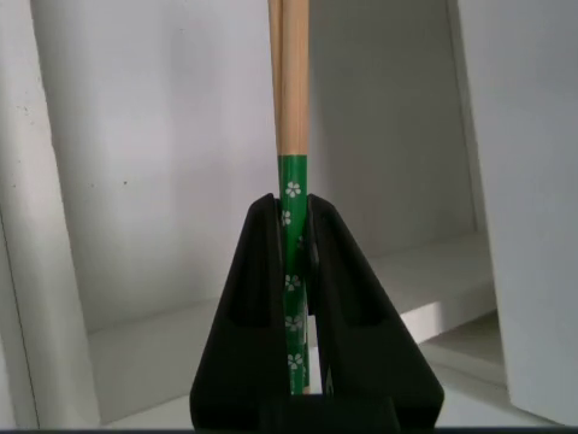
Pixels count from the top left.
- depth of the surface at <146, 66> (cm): 26
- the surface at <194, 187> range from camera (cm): 27
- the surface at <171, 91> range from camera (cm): 26
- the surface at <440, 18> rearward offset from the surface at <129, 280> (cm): 9
